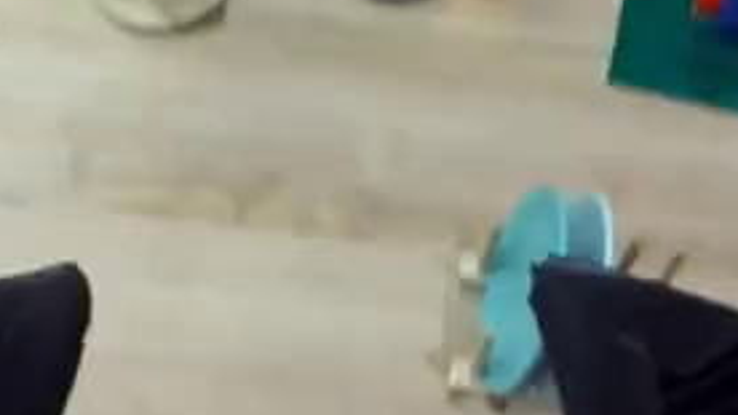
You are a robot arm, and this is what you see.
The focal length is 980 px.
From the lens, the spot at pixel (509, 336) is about 0.52 metres away.
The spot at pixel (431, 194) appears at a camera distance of 0.63 metres.
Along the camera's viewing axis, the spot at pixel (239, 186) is 0.62 metres out.
